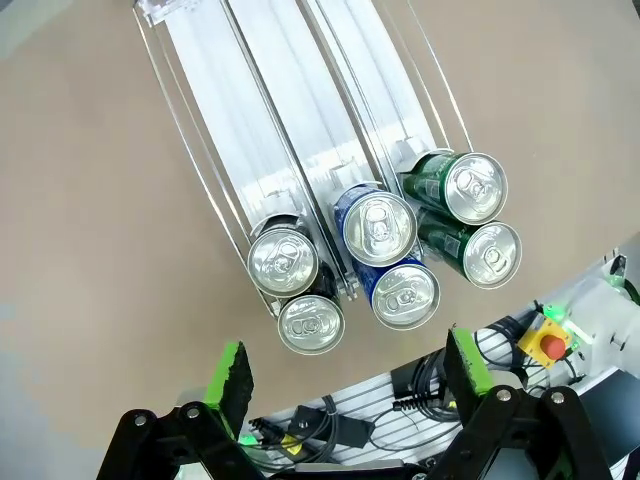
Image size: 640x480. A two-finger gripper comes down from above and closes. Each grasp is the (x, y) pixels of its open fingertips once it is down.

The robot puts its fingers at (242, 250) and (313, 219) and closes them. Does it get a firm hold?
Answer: No

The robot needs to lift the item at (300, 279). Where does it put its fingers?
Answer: [[263, 295], [333, 267]]

